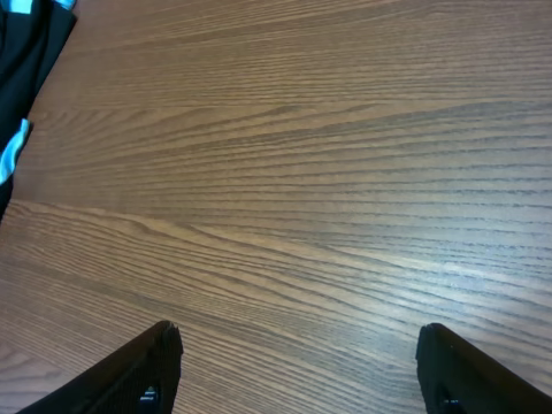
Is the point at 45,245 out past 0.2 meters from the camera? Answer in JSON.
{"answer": true}
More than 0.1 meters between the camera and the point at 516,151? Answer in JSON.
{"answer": true}
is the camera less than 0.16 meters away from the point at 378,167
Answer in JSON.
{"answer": false}
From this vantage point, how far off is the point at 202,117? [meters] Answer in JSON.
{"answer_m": 0.382}
